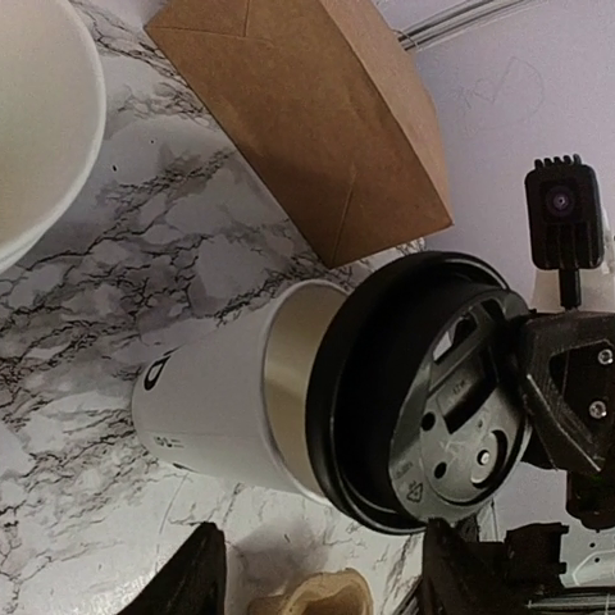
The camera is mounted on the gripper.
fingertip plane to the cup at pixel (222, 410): 2 inches
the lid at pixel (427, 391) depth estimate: 4 inches
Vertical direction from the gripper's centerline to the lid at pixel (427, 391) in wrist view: Up
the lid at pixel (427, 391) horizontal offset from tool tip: 1 inch to the right
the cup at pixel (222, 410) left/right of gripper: Left
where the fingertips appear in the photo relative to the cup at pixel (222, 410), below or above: Below
